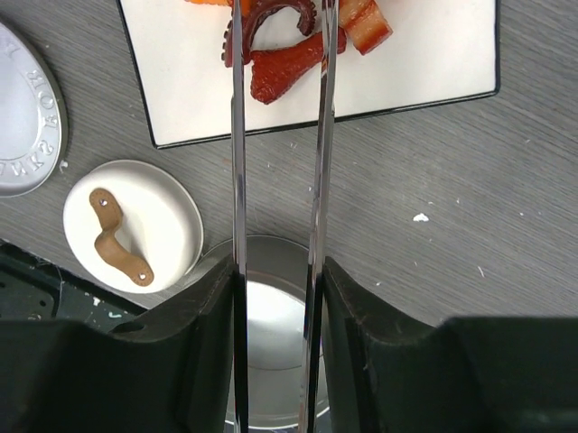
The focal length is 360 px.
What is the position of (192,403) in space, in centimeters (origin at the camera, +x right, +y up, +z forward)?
(-1.9, -3.7, 7.2)

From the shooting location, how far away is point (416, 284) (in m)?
0.278

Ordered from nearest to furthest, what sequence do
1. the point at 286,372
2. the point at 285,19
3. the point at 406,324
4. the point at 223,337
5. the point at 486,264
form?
1. the point at 406,324
2. the point at 223,337
3. the point at 285,19
4. the point at 486,264
5. the point at 286,372

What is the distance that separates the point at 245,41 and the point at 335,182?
4.32 inches

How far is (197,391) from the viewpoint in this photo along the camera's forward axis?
75 millimetres

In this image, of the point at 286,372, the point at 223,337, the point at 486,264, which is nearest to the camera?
the point at 223,337

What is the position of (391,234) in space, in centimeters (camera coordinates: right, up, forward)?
(8.0, -1.0, 26.5)

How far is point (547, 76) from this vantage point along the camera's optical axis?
0.698 ft

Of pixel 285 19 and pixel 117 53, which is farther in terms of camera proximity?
pixel 117 53

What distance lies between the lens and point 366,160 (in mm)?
246

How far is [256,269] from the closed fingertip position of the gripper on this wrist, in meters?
0.088

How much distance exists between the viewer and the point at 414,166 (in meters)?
0.244

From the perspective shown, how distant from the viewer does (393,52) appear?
207mm

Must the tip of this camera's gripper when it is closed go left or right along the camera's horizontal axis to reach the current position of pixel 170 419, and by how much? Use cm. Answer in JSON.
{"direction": "left", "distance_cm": 1.9}

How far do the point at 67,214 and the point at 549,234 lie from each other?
0.353 m

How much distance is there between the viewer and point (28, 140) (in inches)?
10.78

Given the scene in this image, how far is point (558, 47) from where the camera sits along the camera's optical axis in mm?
207

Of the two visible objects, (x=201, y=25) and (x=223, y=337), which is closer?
(x=223, y=337)

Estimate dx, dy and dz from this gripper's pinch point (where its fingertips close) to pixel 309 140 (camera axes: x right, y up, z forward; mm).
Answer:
(20, 74, 97)

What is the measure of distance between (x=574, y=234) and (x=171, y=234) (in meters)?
0.289

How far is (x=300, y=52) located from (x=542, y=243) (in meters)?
0.215

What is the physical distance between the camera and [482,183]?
242 millimetres

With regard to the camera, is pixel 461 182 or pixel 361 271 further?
pixel 361 271

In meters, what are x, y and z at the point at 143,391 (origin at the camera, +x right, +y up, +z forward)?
(-0.022, -0.026, 0.054)

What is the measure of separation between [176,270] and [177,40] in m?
0.162

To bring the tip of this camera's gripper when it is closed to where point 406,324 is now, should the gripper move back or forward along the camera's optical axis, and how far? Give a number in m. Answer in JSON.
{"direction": "back", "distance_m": 0.073}

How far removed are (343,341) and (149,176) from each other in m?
0.216
